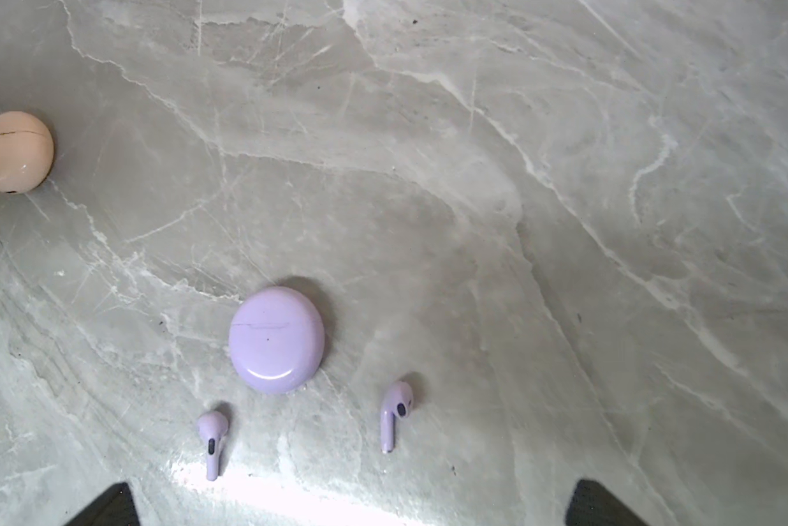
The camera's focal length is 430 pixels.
To grasp the lavender charging case, the gripper must open about 4.8 centimetres.
